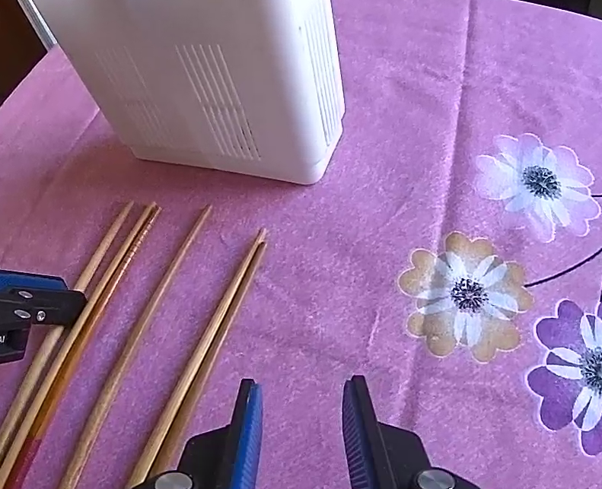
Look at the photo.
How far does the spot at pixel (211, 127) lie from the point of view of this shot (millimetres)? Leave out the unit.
235
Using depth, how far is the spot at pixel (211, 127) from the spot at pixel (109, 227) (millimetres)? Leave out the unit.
90
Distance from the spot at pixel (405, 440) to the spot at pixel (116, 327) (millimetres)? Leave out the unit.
179
